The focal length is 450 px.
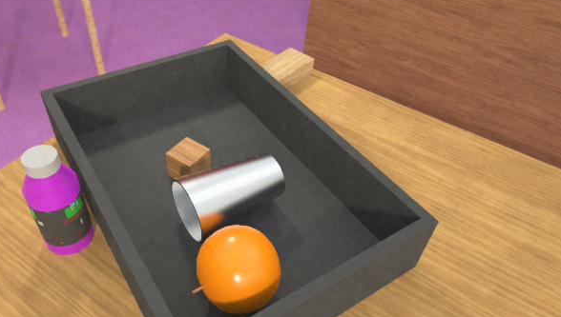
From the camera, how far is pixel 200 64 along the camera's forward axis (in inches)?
24.53

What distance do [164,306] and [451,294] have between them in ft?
0.932

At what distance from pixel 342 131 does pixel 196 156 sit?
21.8 cm

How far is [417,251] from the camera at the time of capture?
450 mm

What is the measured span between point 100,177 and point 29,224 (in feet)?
0.301

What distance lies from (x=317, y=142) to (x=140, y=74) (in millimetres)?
244

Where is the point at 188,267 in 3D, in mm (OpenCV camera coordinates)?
(-92, 110, 450)

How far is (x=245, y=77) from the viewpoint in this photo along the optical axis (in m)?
0.618

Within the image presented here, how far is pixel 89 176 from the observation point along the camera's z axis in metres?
0.431

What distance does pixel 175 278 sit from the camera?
440 millimetres

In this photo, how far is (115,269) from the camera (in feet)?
1.457

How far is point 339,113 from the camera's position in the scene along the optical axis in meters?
0.660

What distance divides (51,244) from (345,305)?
29.2 centimetres

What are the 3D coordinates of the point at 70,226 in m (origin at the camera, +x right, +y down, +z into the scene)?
(-0.203, 0.065, 0.427)

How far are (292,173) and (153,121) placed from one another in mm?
206

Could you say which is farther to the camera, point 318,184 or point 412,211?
point 318,184

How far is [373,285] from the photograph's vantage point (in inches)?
17.11

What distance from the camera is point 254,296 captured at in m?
0.378

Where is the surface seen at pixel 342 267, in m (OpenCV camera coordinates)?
(0.052, 0.091, 0.383)
